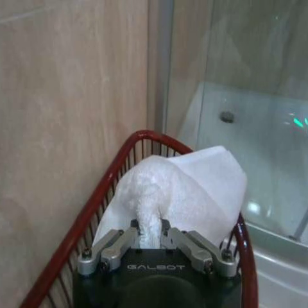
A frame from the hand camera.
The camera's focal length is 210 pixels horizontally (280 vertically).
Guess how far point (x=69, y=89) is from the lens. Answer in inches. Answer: 9.4
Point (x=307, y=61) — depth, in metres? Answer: 0.370
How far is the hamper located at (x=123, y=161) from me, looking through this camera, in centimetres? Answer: 37.4
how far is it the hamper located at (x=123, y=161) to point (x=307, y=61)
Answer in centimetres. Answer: 33.8
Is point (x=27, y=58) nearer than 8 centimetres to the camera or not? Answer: No
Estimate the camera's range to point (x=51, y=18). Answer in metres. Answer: 0.196
